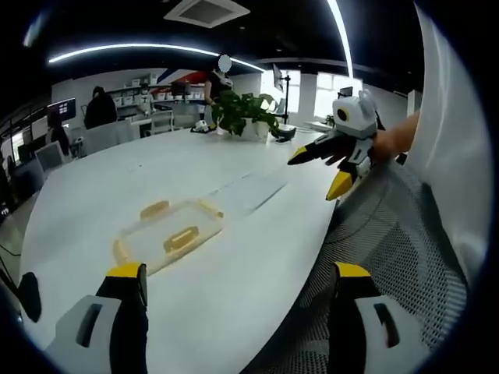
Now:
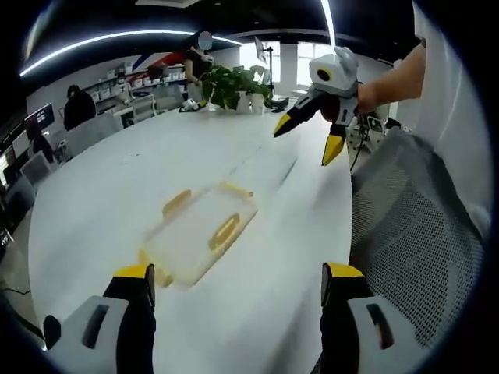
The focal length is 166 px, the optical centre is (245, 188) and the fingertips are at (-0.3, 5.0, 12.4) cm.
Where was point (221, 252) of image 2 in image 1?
[176, 256]
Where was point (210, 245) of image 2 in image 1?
[165, 247]
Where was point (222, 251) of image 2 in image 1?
[178, 255]
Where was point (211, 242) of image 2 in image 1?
[166, 245]
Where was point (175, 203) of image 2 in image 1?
[154, 210]
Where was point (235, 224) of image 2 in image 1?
[192, 235]
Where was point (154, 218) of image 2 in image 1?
[136, 219]
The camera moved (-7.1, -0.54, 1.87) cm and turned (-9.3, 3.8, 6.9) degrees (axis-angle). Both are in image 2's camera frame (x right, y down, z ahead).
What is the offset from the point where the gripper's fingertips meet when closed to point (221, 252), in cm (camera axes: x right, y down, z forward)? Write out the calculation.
Same point in image 1: (176, 256)
Lens distortion: too large to triangulate
Depth by eye ≈ 19.5 cm
Right of the camera ≈ -3.1 cm
Down from the camera ≈ 8.0 cm
From the fingertips = (right, down, depth) - fingertips = (-3.1, 8.0, 19.5) - (-0.3, 5.0, 12.4) = (-2.8, 3.0, 7.1) cm
Between the fingers? no
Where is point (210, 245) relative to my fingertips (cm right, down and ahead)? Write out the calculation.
Same point in image 1: (165, 247)
Lens distortion: too large to triangulate
Depth by eye ≈ 18.2 cm
Right of the camera ≈ -4.0 cm
Down from the camera ≈ 6.7 cm
From the fingertips = (right, down, depth) - fingertips = (-4.0, 6.7, 18.2) - (-0.3, 5.0, 12.4) = (-3.7, 1.7, 5.8) cm
Between the fingers? no
